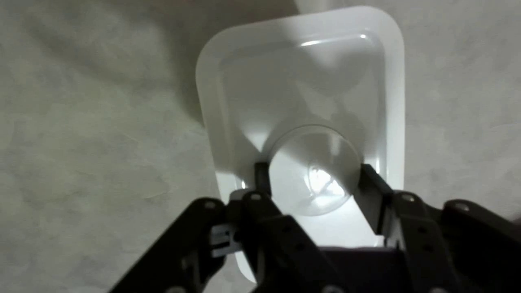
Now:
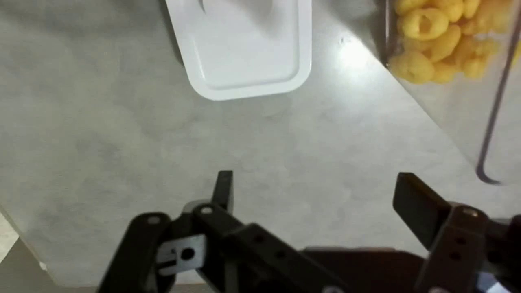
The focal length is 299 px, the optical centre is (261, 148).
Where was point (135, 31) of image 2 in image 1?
[29, 105]
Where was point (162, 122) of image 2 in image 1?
[44, 188]
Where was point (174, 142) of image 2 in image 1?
[54, 209]
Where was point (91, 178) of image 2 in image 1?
out of view
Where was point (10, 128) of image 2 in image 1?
out of view
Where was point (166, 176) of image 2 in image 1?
[41, 244]
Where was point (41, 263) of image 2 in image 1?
out of view
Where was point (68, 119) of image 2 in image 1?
out of view
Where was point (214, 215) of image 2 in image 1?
on the gripper
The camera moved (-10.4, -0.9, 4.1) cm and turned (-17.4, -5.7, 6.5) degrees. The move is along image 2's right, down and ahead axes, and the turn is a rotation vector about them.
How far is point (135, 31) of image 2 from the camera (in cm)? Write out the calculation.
Same point in image 1: (29, 105)
Lens distortion: small
Without the rotation = (29, 105) rotated by (17.4, 5.7, -6.5) degrees = (49, 38)
Parallax in x = 49 - 135 = -86 px
Pixels from centre = 49 - 261 = -212 px
Depth = (focal length · move right - pixels from centre · move ahead) / parallax = (299 · (-10.4) - (-212) · 4.1) / (-86) = (-3109.6 - (-869.2)) / (-86) = -2240.4 / (-86) = 26.1 cm
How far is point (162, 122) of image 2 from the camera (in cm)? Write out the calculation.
Same point in image 1: (44, 188)
Lens distortion: small
Without the rotation = (44, 188) rotated by (17.4, 5.7, -6.5) degrees = (88, 118)
Parallax in x = 88 - 162 = -74 px
Pixels from centre = 88 - 261 = -173 px
Depth = (focal length · move right - pixels from centre · move ahead) / parallax = (299 · (-10.4) - (-173) · 4.1) / (-74) = (-3109.6 - (-709.3)) / (-74) = -2400.3 / (-74) = 32.4 cm
